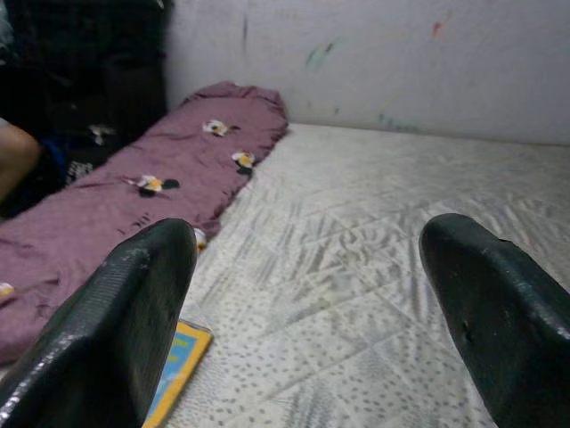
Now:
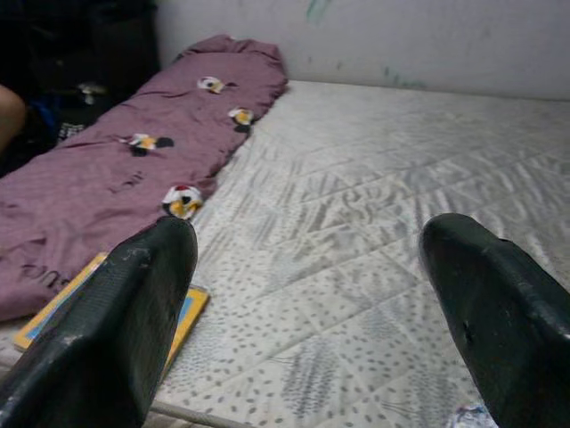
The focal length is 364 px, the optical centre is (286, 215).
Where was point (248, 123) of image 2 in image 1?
[250, 166]
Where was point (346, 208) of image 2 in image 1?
[342, 250]
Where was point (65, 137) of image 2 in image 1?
[75, 176]
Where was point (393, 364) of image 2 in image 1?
[387, 405]
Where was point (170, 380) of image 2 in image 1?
[175, 419]
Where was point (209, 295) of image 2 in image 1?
[213, 335]
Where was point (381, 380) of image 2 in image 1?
[376, 420]
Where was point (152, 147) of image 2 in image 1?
[159, 189]
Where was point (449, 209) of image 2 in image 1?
hidden
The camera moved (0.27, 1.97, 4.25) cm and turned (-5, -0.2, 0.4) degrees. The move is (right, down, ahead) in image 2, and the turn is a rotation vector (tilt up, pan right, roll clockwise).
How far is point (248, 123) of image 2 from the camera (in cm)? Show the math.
In image 1: (250, 166)
Lens distortion: small
Without the rotation = (250, 166) rotated by (5, 0.2, -0.4) degrees = (250, 133)
Parallax in y = 133 - 123 = 10 px
Pixels from centre = 133 - 215 = -82 px
Depth = (focal length * move down - pixels from centre * move ahead) / parallax = (364 * 1.97 - (-82) * 4.25) / 10 = (717.08 - (-348.5)) / 10 = 1065.58 / 10 = 106.6 cm
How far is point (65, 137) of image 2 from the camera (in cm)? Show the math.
In image 1: (75, 176)
Lens distortion: small
Without the rotation = (75, 176) rotated by (5, 0.2, -0.4) degrees = (74, 145)
Parallax in x = 74 - 65 = 9 px, too small to triangulate
Depth ~ 133.5 cm
